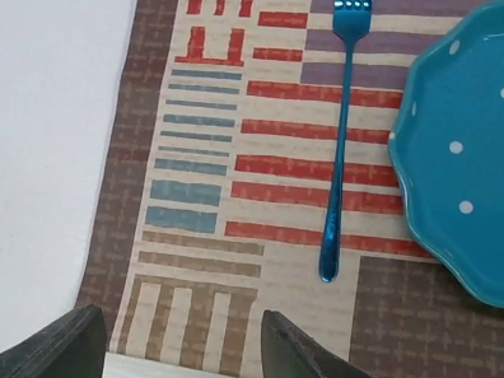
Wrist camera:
* **the shiny blue fork at 344,119 forward distance from tips along the approach axis (cm):** 18
* **sideways alignment to the shiny blue fork at 344,119 (cm; positive means left):** -10
